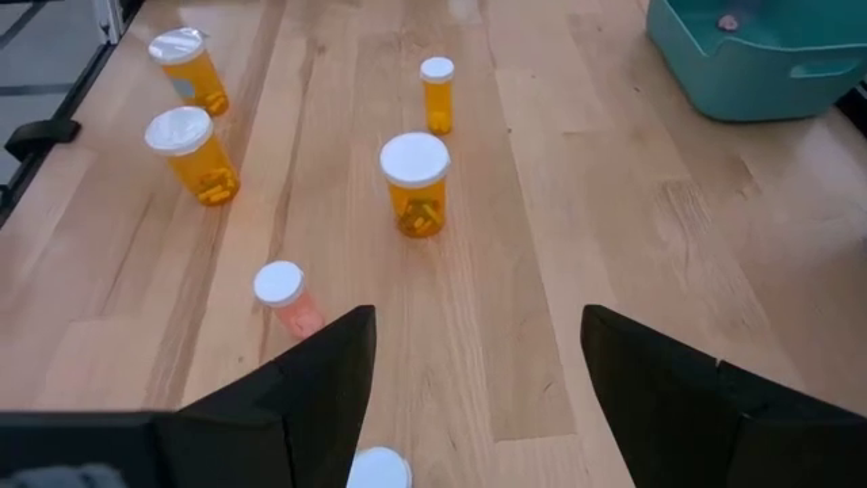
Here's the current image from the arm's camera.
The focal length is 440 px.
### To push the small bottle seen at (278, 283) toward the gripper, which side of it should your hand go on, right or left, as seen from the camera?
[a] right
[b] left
b

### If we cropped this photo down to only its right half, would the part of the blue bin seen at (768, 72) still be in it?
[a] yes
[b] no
a

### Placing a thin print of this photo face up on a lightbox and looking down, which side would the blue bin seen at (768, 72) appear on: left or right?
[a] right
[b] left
a

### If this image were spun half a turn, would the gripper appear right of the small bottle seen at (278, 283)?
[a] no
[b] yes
a

